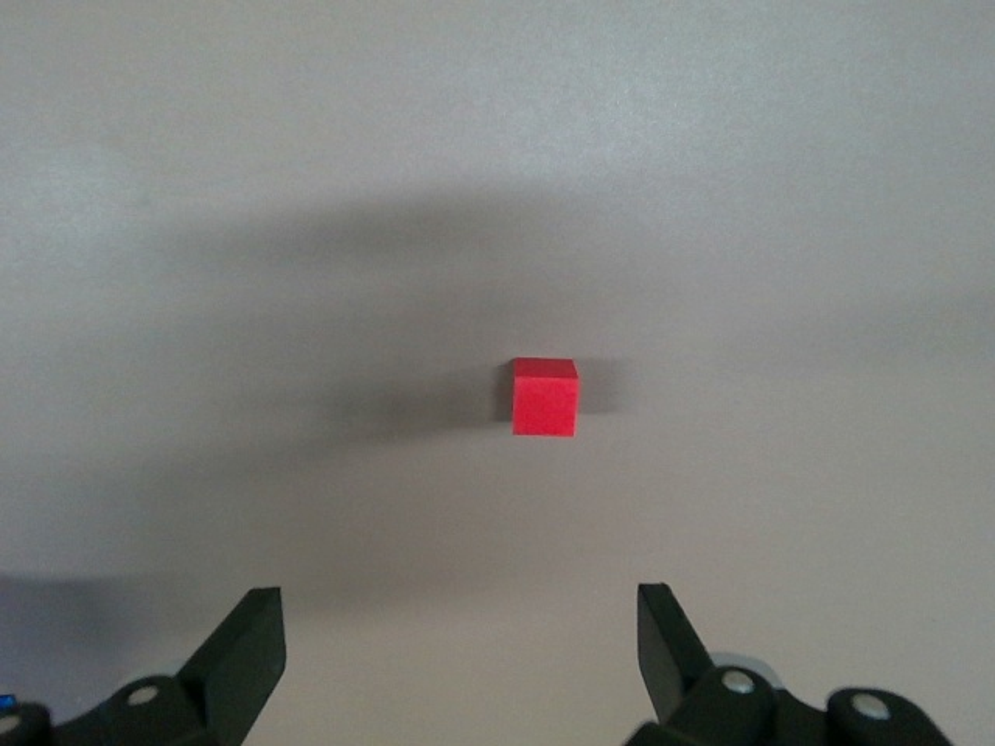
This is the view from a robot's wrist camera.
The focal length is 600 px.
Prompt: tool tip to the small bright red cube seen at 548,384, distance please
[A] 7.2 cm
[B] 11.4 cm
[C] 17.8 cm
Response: [C]

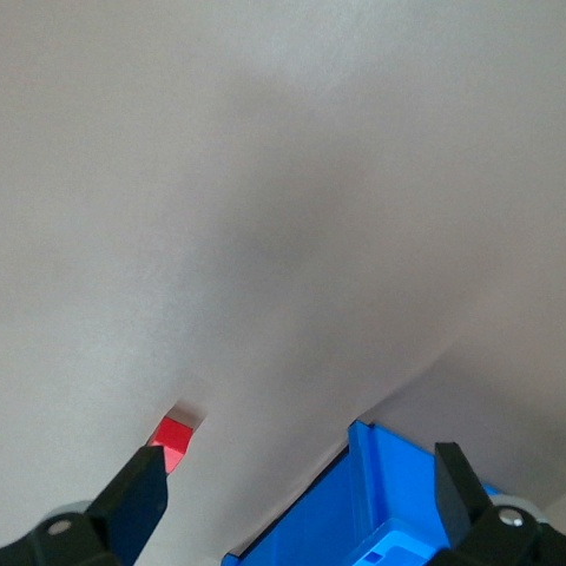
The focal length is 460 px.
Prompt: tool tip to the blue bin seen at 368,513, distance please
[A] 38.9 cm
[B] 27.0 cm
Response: [B]

